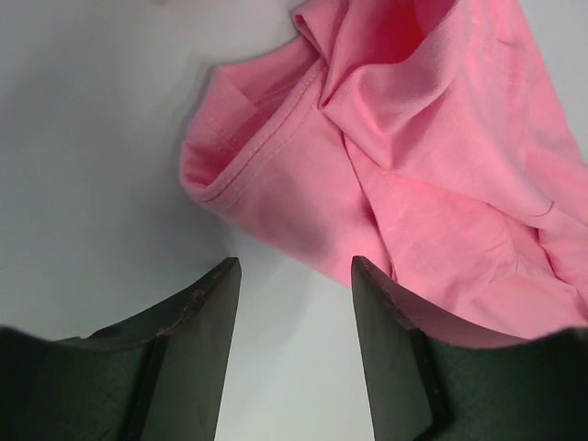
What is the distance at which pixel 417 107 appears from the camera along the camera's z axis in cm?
14.0

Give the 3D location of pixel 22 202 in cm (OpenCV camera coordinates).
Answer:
(-8.9, -0.6, 11.6)

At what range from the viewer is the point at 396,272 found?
0.19m

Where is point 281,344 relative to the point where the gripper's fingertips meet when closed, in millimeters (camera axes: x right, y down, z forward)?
(-6, 43, 28)

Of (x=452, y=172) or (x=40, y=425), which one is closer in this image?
(x=40, y=425)

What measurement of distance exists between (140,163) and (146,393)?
91mm

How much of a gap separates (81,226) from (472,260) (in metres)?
0.21

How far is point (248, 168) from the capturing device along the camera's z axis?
0.13 metres

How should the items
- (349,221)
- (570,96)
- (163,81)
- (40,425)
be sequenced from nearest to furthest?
(40,425) → (163,81) → (349,221) → (570,96)

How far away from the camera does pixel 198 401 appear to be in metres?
0.09

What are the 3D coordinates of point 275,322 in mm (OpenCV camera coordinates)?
(-10, 48, 173)

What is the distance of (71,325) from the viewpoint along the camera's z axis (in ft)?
0.42

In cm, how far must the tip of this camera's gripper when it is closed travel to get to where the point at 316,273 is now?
3.5

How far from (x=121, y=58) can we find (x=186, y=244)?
71 millimetres

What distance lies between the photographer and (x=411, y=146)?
0.527ft

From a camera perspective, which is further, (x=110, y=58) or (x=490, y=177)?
(x=490, y=177)

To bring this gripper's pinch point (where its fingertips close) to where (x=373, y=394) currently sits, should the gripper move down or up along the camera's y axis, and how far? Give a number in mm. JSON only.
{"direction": "down", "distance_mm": 37}

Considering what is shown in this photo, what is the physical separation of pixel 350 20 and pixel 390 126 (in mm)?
45

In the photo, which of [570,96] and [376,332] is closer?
[376,332]

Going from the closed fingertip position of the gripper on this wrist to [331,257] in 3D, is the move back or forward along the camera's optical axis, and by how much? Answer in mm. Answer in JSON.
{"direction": "forward", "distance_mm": 23}

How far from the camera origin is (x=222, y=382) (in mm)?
123

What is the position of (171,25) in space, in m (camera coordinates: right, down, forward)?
(-0.045, -0.070, 0.129)

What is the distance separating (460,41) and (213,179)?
98mm

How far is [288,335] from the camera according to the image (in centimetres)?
17.9

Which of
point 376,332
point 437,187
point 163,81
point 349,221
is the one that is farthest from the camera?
point 437,187

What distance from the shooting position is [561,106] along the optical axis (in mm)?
275

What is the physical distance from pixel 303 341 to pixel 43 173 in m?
0.13
